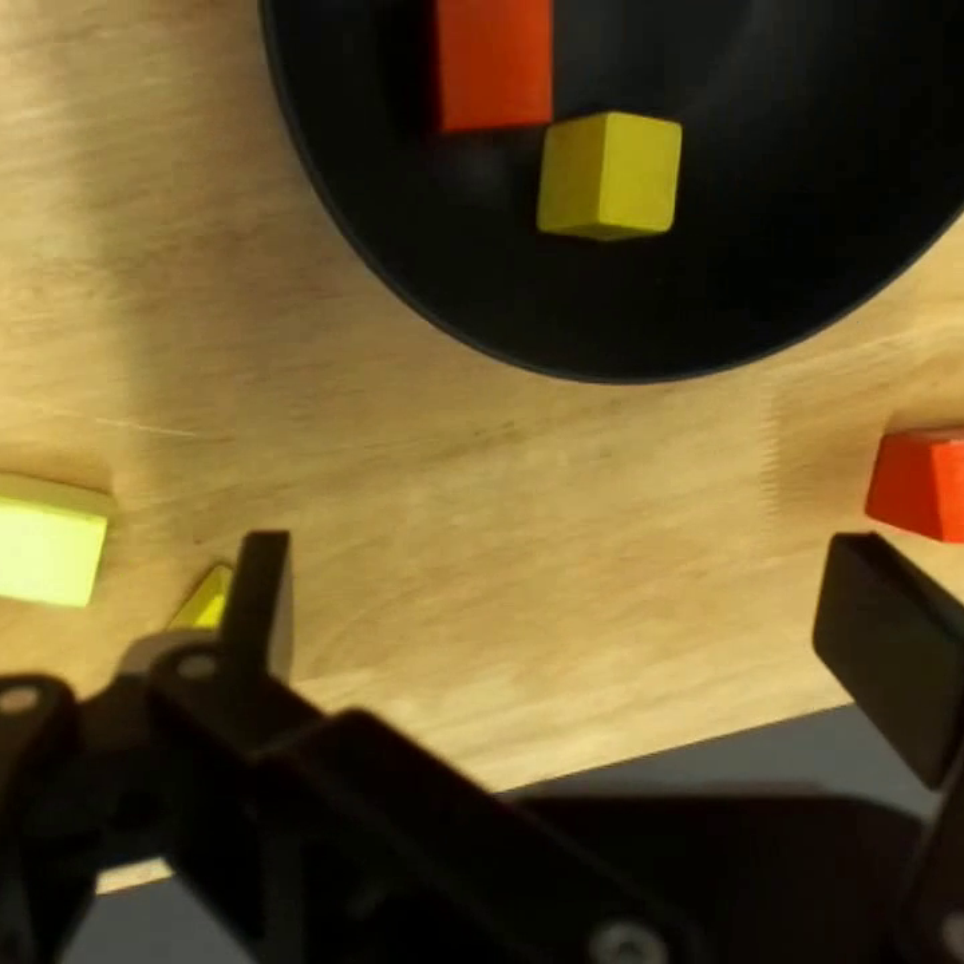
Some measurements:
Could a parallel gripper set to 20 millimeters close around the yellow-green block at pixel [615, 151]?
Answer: no
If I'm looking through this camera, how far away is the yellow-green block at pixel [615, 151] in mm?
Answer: 239
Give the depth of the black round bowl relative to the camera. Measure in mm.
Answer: 247
